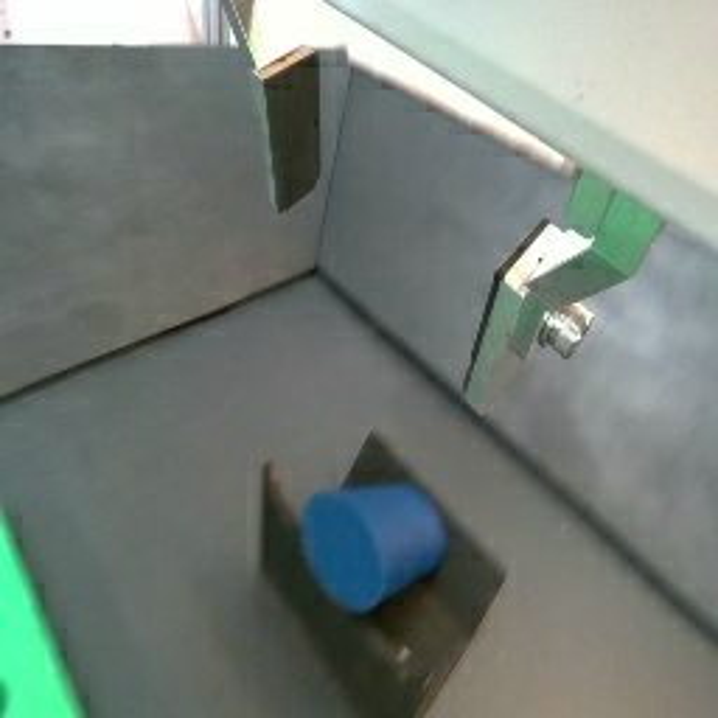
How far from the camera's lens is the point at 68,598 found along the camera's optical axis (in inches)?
10.32

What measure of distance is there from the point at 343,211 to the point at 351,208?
0.44 inches

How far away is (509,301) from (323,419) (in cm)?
29.3

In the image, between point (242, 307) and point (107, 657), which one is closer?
point (107, 657)

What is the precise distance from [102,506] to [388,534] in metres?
0.207

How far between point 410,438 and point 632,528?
182mm

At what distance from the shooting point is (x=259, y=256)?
483 mm

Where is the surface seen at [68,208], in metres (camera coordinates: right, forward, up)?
(-0.243, 0.375, 0.099)

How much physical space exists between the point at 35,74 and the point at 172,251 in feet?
0.491

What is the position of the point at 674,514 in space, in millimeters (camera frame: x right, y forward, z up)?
(250, 335, -88)

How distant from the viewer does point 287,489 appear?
33.6 centimetres

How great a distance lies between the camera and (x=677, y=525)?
0.333 metres

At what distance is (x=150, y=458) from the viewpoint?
33.3 centimetres

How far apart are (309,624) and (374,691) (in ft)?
0.171

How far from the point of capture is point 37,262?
35.8 cm

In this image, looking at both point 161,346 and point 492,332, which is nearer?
point 492,332

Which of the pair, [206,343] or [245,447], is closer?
[245,447]

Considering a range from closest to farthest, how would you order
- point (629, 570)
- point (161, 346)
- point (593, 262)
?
point (593, 262), point (629, 570), point (161, 346)

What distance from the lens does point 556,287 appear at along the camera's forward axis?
101 millimetres

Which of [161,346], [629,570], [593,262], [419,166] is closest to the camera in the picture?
[593,262]

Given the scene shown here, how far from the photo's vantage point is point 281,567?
0.269m

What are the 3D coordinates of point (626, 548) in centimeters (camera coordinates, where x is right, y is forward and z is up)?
(21.8, 34.4, -11.0)

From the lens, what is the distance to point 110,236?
1.291 ft
